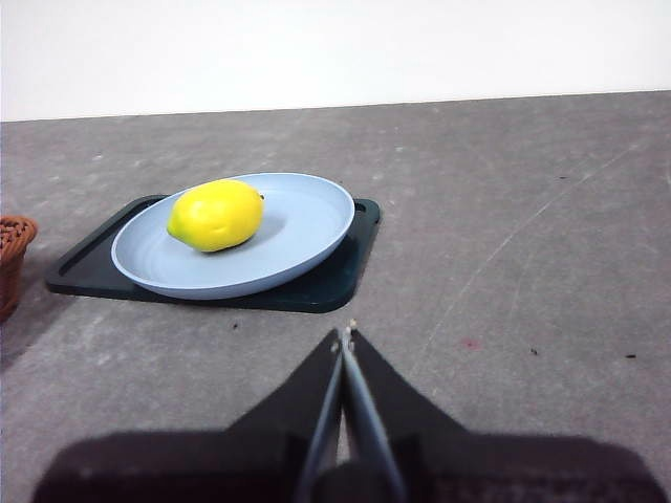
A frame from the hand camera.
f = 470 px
**Question:** Answer right or left: where is the yellow lemon seen at column 215, row 215 relative to the black tray seen at column 85, row 271 in the photo?
**Answer:** Right

**Question:** Quick one: the yellow lemon seen at column 215, row 215 narrower than 10 cm? (yes/no)
**Answer:** Yes

**Question:** In terms of the image's left and right, which way does the plate seen at column 308, row 210 go to reach the brown wicker basket seen at column 17, row 230?
**Answer:** Left

